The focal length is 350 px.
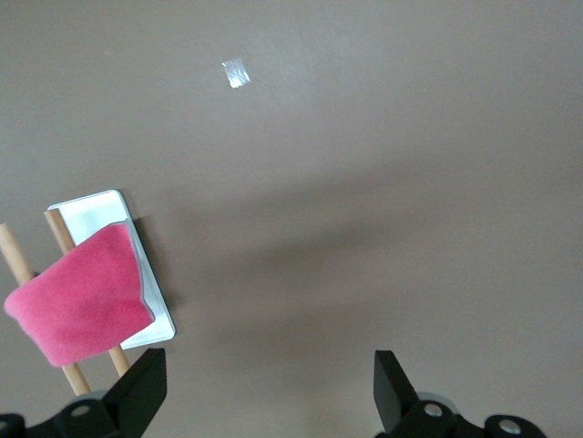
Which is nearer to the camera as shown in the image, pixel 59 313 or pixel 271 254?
pixel 59 313

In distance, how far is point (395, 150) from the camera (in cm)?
47.5

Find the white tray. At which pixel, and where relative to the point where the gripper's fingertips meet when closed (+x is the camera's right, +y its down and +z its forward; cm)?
(91, 209), offset (-27.6, -8.1, 33.2)

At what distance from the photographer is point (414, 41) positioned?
1.437 feet

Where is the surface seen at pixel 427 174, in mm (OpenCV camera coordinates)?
(183, -66, 484)

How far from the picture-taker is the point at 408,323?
0.548m

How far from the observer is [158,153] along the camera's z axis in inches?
18.80

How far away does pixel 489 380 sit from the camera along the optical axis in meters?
0.577

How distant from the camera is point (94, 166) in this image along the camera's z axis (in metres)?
0.483

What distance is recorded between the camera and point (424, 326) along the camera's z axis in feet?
1.802

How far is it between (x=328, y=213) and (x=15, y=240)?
37.1 cm

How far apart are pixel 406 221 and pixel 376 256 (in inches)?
2.64

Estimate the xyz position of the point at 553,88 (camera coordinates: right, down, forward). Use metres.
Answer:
(0.335, -0.174, 0.453)

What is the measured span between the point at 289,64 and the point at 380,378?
405 millimetres

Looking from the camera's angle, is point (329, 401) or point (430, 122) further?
point (329, 401)

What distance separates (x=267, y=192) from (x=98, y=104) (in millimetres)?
249

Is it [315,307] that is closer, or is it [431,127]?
[431,127]

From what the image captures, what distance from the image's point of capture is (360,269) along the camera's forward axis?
523 millimetres
